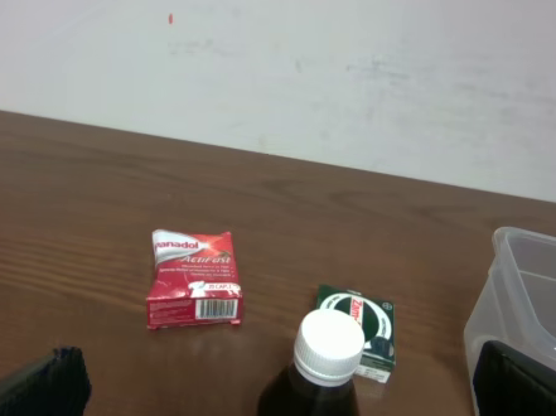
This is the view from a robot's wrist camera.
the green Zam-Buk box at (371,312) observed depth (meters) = 0.32
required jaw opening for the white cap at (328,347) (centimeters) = 3
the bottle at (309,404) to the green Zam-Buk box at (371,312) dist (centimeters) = 15
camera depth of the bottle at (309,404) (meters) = 0.18
